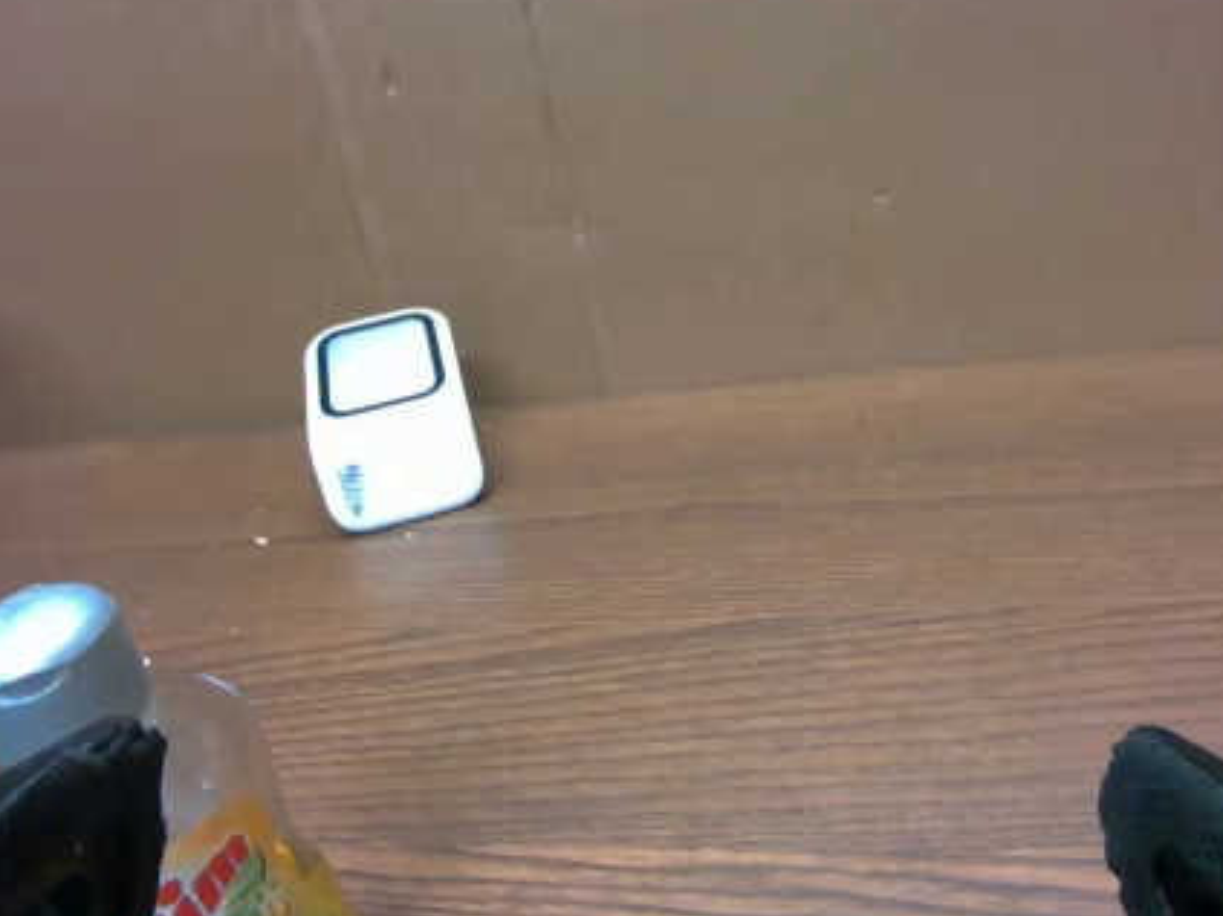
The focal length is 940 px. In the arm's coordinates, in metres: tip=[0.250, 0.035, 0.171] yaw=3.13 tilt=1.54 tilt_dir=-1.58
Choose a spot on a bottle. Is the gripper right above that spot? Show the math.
Bottle: at (44, 663)
Spot straight below the gripper: below the image
Gap right in the image ~ -0.125 m
Gap up in the image ~ 0.069 m
Image right, in the arm's axes = (cos(yaw), sin(yaw)) = (cos(3.13), sin(3.13)) = (-1.000, 0.012)
Image up, in the arm's axes = (-sin(yaw), cos(yaw)) = (-0.012, -1.000)
Move = gap right * image right + gap up * image up = -0.125 * (-1.000, 0.012) + 0.069 * (-0.012, -1.000) = (0.124, -0.071) m
New position = tip + move = (0.250, 0.035) + (0.124, -0.071) = (0.374, -0.036) m
Length of the move = sqrt(0.124**2 + (-0.071)**2) = 0.143 m
Lined up (within 0.02 m)? 0.143 >= 0.02, so no
